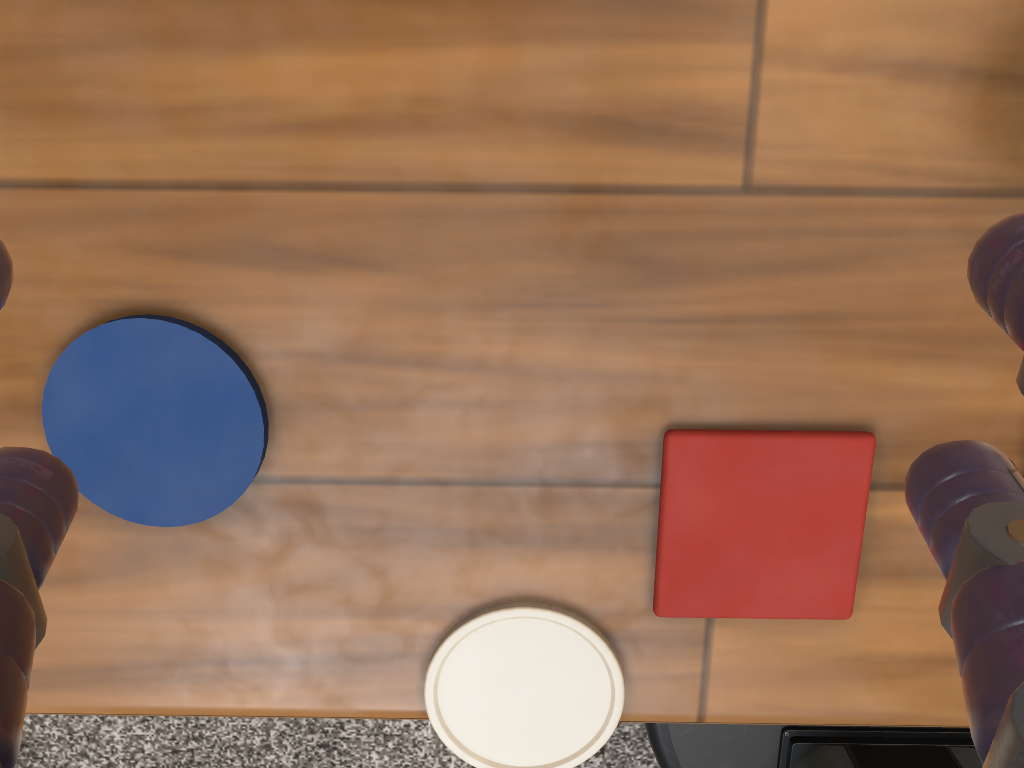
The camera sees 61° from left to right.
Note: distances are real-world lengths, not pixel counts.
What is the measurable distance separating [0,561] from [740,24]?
0.339 metres

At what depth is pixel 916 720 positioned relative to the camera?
0.462m

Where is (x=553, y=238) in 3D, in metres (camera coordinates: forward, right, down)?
(0.389, 0.019, -0.065)

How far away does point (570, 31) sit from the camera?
364 millimetres

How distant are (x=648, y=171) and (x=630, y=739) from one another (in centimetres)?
118.0

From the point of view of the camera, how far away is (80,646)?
1.486 feet

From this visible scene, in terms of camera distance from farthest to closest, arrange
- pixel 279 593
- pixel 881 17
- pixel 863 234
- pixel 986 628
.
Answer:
1. pixel 279 593
2. pixel 863 234
3. pixel 881 17
4. pixel 986 628

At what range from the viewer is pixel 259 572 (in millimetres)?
439

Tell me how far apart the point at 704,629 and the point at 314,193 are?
28.7 centimetres

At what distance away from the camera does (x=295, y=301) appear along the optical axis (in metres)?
0.399

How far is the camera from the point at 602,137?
376 millimetres

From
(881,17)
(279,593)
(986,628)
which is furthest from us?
(279,593)

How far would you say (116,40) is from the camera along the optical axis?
1.204 ft

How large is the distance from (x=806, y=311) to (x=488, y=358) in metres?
0.147

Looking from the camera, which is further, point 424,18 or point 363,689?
point 363,689

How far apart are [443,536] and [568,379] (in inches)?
4.00

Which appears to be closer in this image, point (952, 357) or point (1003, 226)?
point (1003, 226)

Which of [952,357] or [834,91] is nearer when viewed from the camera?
[834,91]

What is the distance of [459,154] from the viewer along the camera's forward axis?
0.379 m

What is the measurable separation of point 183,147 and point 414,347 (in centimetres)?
13.3

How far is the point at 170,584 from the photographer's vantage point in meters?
0.442

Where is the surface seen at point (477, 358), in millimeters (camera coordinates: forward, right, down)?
(406, -16, -12)

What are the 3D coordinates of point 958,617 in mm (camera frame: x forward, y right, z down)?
(132, 68, 35)
